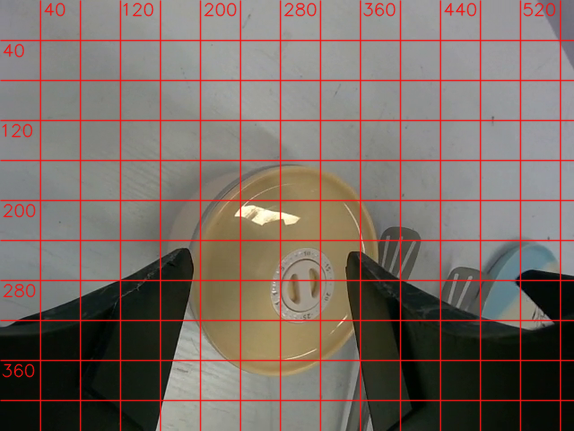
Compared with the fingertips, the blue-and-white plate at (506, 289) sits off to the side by 11 in right.
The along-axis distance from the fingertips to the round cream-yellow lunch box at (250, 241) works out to 1 in.
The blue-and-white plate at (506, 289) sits 16 in from the camera.
